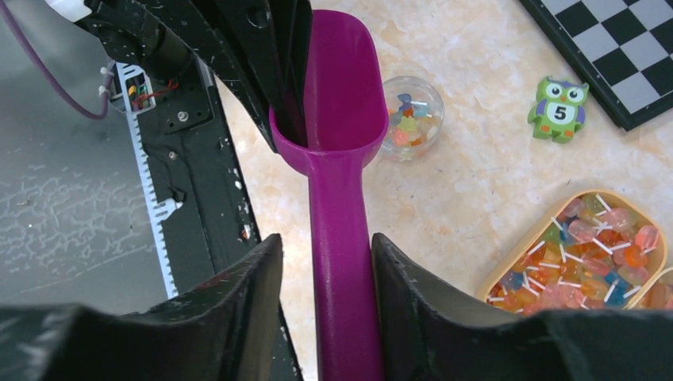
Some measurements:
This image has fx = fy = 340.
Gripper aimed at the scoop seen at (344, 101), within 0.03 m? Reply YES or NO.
YES
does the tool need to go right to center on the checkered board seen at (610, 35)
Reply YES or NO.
YES
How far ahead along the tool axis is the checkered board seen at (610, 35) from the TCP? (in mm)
I'd say 307 mm.
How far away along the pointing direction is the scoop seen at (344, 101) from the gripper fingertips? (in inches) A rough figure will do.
3 in from the fingertips.
